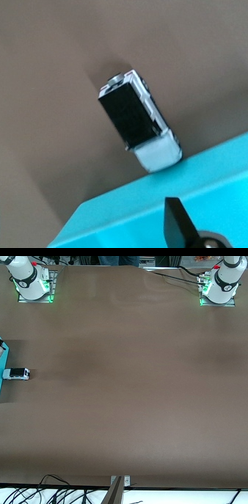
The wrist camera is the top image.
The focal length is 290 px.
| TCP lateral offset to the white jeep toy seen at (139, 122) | right by 5.0 cm |
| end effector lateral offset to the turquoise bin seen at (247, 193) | right by 18.3 cm |
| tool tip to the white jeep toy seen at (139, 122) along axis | 13.5 cm |
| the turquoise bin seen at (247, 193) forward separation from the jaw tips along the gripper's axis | 15.9 cm |
